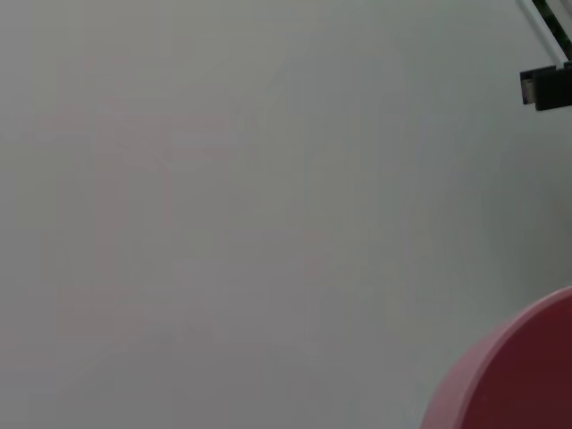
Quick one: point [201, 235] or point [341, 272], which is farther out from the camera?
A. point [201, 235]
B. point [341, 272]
B
